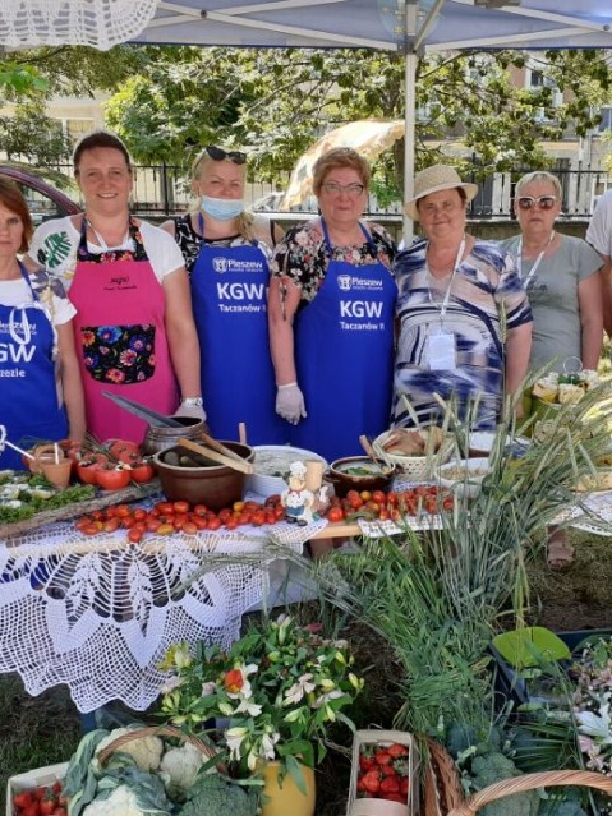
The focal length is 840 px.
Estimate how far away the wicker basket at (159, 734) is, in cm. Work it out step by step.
Edge pixels: (97, 753), (214, 750)
Real size parallel to the image plane ≈ 26.5 cm
Size in pixels = √((214 − 97)² + (753 − 750)²) = 117 px
Depth = focal length × real size ÷ size in pixels = 840 × 26.5 ÷ 117 = 190.3 cm
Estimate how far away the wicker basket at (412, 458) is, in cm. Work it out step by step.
Edge pixels: (375, 453), (453, 448)
Real size parallel to the image plane ≈ 22.2 cm
Size in pixels = √((453 − 375)² + (453 − 448)²) = 78 px
Depth = focal length × real size ÷ size in pixels = 840 × 22.2 ÷ 78 = 239.1 cm
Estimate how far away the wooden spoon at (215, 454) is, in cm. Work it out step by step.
Edge pixels: (179, 439), (253, 470)
Real size parallel to the image plane ≈ 20.5 cm
Size in pixels = √((253 − 179)² + (470 − 439)²) = 80 px
Depth = focal length × real size ÷ size in pixels = 840 × 20.5 ÷ 80 = 215.2 cm
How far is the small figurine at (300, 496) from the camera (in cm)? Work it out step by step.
Edge pixels: (311, 460), (299, 524)
Real size parallel to the image plane ≈ 16.6 cm
Size in pixels = √((311 − 299)² + (524 − 460)²) = 65 px
Depth = focal length × real size ÷ size in pixels = 840 × 16.6 ÷ 65 = 214.5 cm
